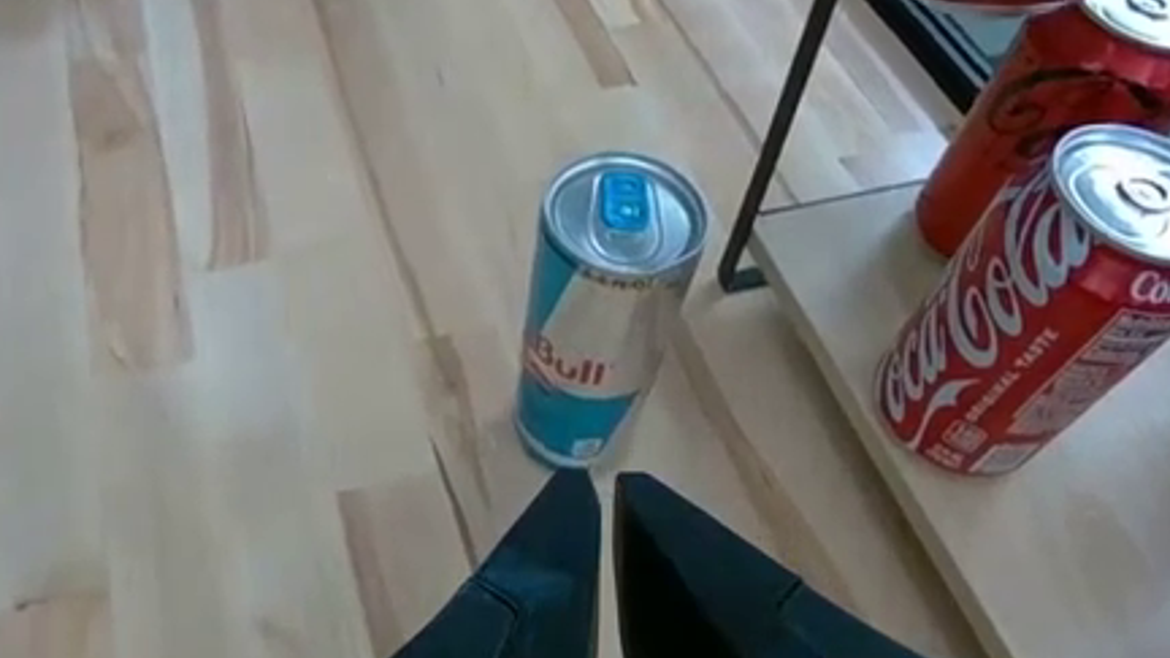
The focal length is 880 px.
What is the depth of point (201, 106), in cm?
47.1
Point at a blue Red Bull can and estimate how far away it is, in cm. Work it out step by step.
Pixel: (626, 209)
Opposite edges: (530, 301), (678, 321)
Span in pixels = √((678 − 530)² + (321 − 301)²) = 149 px
True span ≈ 4.9 cm
Depth = focal length × true span ÷ span in pixels = 880 × 4.9 ÷ 149 = 28.9 cm
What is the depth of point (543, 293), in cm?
28.7
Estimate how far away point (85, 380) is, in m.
0.374
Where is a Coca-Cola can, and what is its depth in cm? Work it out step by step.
Pixel: (1081, 274)
Opposite edges: (984, 220), (1121, 378)
Span in pixels = √((1121 − 984)² + (378 − 220)²) = 209 px
True span ≈ 6.3 cm
Depth = focal length × true span ÷ span in pixels = 880 × 6.3 ÷ 209 = 26.5 cm
